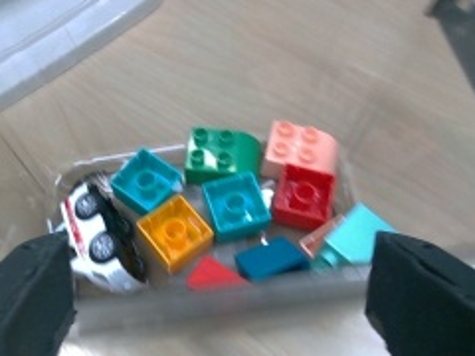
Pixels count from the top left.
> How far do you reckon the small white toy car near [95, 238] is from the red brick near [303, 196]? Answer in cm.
12.6
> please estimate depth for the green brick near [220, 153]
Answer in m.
0.269
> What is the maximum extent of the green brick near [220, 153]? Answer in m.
0.046
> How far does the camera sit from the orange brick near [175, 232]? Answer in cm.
25.6
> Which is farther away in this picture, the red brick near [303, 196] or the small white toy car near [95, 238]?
red brick
